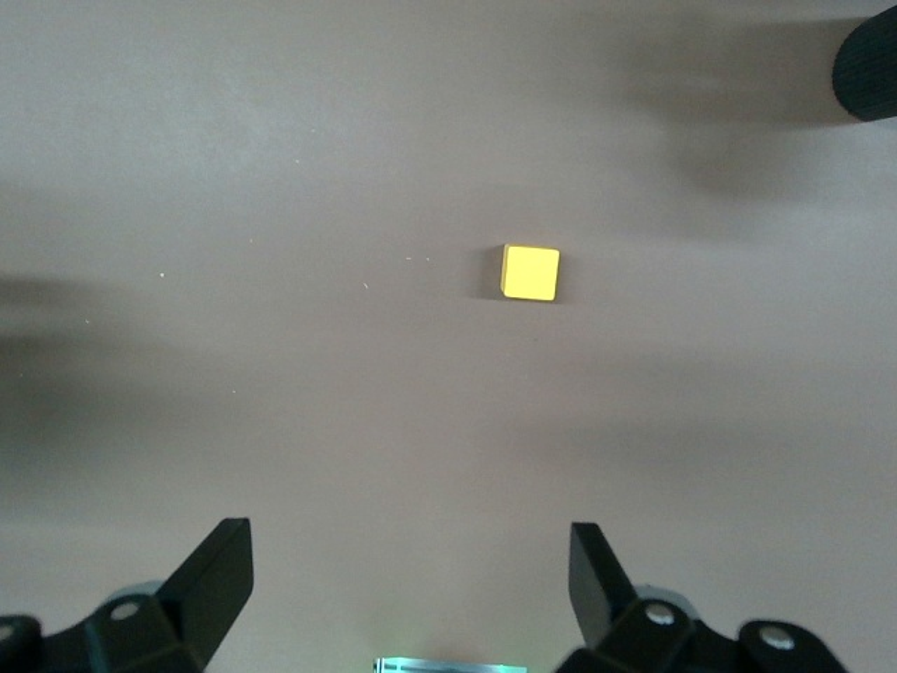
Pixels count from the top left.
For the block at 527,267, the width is 5.5 centimeters.
